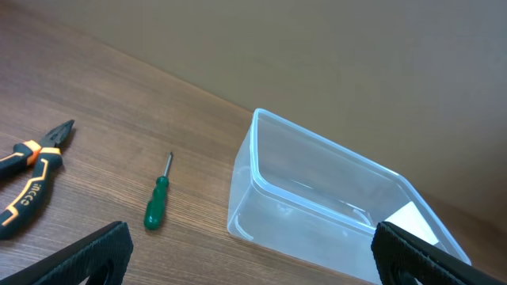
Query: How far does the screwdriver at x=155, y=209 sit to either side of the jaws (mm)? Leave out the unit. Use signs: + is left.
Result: 104
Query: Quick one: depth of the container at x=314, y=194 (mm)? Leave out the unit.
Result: 446
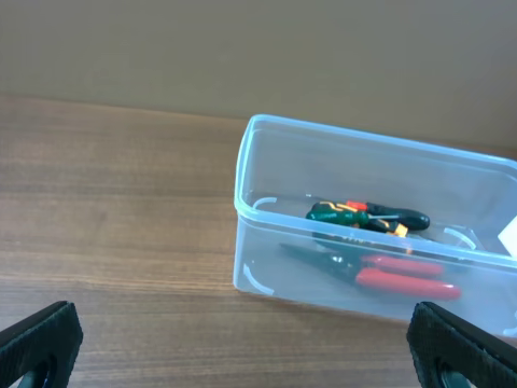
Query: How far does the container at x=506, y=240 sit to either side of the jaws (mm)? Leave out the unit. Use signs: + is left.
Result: -287
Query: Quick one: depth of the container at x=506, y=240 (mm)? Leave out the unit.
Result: 384
